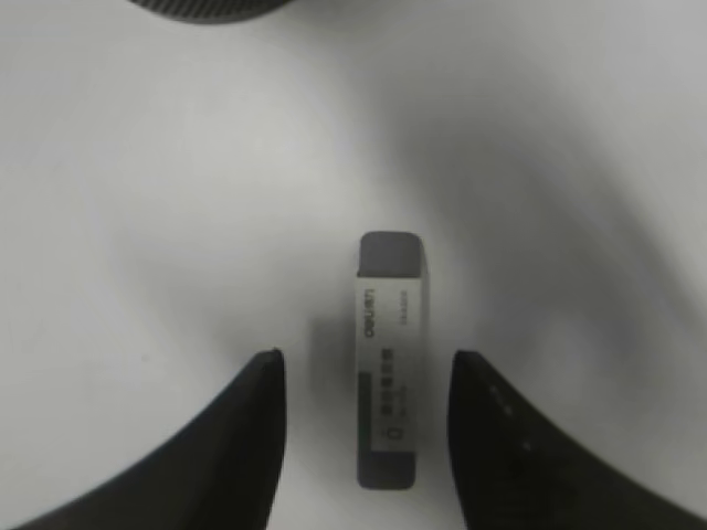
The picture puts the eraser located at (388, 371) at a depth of 135 millimeters.
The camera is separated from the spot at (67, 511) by 64 millimeters.
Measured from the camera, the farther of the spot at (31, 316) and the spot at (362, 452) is the spot at (31, 316).
